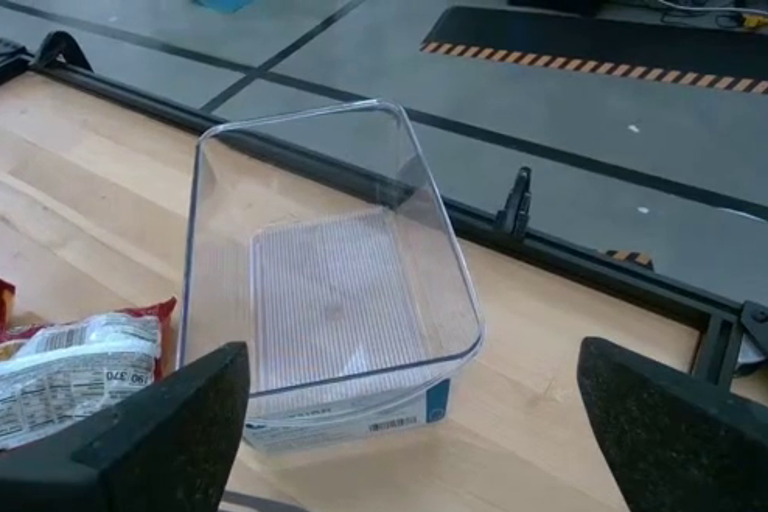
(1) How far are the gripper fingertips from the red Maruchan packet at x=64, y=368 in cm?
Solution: 29.9 cm
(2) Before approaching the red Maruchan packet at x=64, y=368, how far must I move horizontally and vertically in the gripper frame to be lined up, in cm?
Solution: left 20.7 cm, down 11.1 cm
